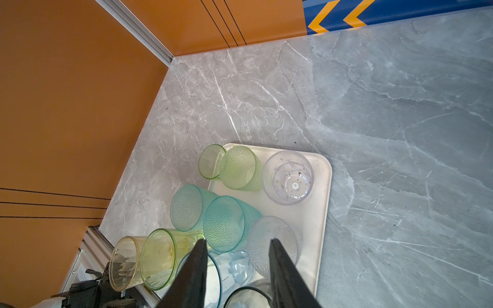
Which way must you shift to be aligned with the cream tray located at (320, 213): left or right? The answer is right.
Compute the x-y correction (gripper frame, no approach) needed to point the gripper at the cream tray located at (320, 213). Move the gripper 148mm to the right and 153mm down.
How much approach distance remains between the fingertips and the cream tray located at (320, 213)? Approximately 168mm.
